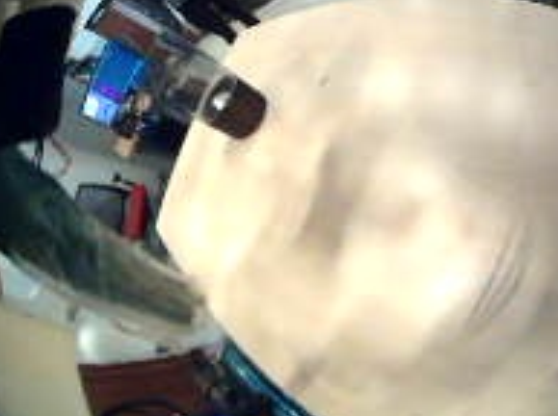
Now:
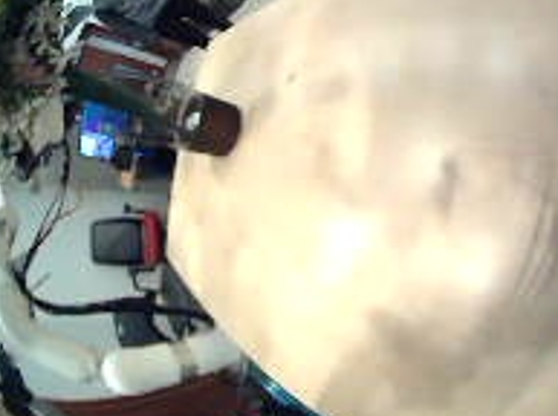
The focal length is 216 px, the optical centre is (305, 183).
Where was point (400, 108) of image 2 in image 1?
[415, 128]
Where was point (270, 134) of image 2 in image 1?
[291, 129]
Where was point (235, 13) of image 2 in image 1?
[262, 8]
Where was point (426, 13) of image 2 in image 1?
[451, 52]
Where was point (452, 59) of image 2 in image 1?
[465, 95]
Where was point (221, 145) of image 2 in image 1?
[241, 130]
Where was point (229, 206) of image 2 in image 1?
[237, 189]
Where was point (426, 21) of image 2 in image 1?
[449, 59]
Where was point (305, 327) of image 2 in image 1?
[294, 311]
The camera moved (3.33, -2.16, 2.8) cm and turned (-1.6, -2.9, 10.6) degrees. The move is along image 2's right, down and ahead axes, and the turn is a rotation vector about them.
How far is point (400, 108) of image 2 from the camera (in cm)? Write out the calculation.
Same point in image 1: (415, 128)
Lens distortion: too large to triangulate
Depth: about 21.6 cm
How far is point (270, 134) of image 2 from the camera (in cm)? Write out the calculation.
Same point in image 1: (291, 129)
Lens distortion: small
Without the rotation = (291, 129) rotated by (1.6, 2.9, -10.6) degrees = (292, 125)
Shift in x = 292 - 270 = 22 px
Pixels from centre = 292 - 305 = -13 px
Depth = (focal length * move right - pixels from centre * move ahead) / shift = (216 * 3.33 - (-13) * 2.8) / 22 = (719.28 - (-36.4)) / 22 = 755.68 / 22 = 34.3 cm
